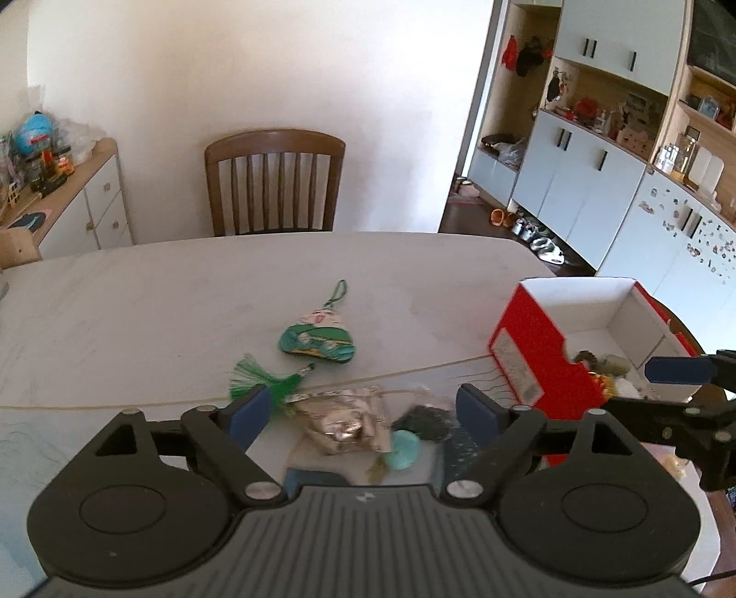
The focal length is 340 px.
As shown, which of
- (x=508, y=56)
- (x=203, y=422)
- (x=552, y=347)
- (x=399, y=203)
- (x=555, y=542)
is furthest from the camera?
(x=508, y=56)

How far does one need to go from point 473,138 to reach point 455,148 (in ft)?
6.103

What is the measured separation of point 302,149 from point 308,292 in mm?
754

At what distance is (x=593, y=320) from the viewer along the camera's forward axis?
1.562ft

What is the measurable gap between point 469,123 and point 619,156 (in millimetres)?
1543

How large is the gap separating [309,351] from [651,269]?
2085 millimetres

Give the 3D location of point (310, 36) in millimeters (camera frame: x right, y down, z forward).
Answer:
(-171, -854, 834)

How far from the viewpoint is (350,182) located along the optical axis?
4.124 feet

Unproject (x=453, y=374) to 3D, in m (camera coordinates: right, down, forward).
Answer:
(0.106, 0.080, 0.398)

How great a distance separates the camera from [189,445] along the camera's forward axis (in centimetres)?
7.9

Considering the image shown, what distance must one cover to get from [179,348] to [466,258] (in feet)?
1.590

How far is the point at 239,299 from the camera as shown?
0.439m

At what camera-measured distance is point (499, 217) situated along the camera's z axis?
2.572m

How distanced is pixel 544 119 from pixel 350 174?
1.841m

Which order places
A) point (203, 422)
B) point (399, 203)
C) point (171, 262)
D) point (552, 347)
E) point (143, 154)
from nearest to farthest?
point (203, 422), point (552, 347), point (171, 262), point (143, 154), point (399, 203)

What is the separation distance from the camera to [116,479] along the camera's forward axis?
53mm

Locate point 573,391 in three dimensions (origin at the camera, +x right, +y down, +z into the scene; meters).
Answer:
(0.206, 0.083, 0.289)

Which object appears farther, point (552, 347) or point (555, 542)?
point (552, 347)

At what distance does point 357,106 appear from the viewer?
1.057 m

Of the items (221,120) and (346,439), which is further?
(221,120)

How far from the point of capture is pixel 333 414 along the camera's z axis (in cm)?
28.5

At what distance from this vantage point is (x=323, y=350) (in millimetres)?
361

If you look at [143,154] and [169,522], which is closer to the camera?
[169,522]
